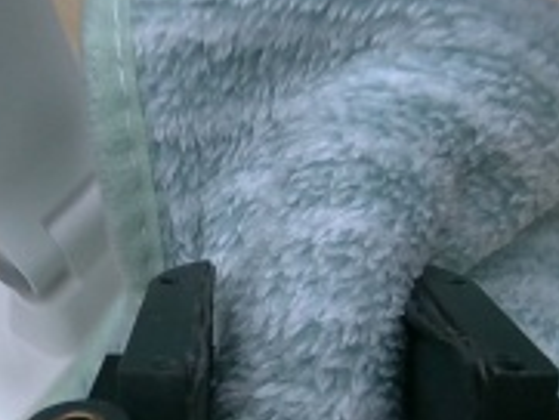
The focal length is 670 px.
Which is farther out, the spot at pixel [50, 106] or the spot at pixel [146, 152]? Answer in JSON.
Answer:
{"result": "spot at pixel [50, 106]"}
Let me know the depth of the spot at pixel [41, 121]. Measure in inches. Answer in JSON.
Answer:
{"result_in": 5.3}
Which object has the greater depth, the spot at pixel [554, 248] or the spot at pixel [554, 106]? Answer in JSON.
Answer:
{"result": "spot at pixel [554, 248]"}
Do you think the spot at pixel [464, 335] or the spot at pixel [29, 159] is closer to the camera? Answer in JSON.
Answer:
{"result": "spot at pixel [464, 335]"}
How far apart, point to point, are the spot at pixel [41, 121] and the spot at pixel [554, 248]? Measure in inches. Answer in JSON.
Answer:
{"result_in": 4.2}
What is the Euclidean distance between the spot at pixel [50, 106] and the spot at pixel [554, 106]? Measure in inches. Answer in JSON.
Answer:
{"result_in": 3.6}
